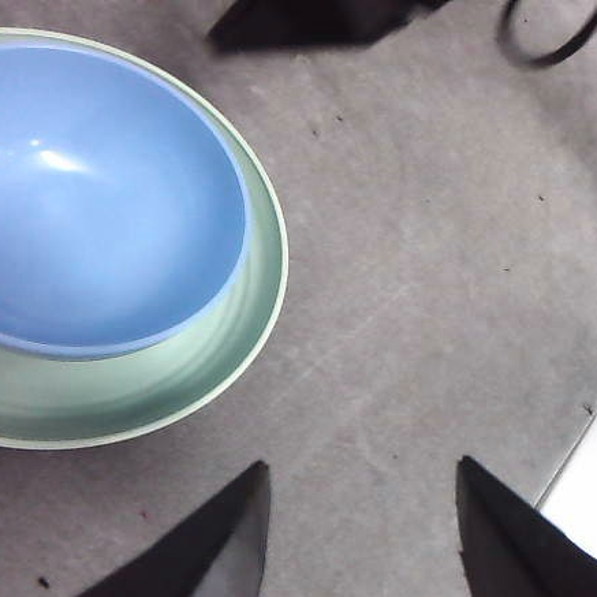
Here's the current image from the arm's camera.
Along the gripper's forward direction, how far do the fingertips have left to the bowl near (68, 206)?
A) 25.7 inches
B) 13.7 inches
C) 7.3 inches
C
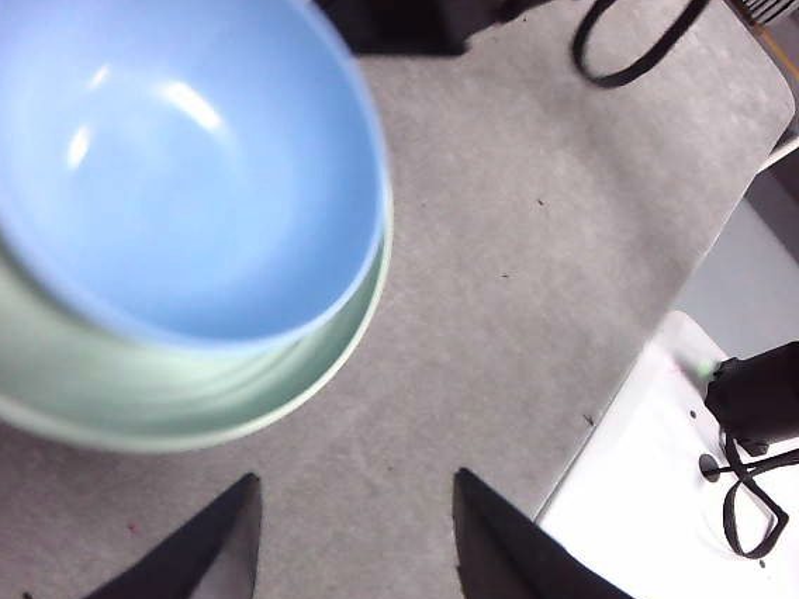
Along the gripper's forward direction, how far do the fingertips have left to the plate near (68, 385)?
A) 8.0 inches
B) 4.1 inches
B
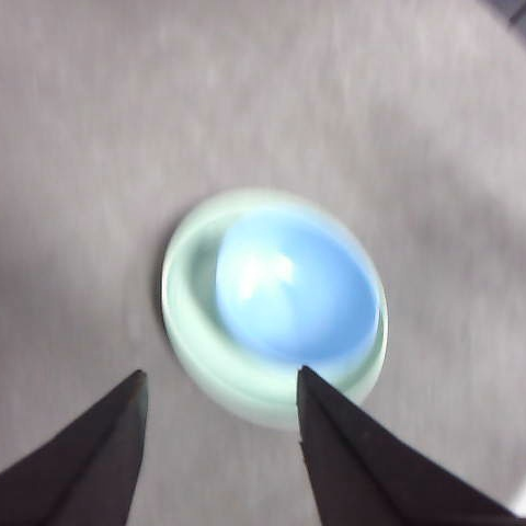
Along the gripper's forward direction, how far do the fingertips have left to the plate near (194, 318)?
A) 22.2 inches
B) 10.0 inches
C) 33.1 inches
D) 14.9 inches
B
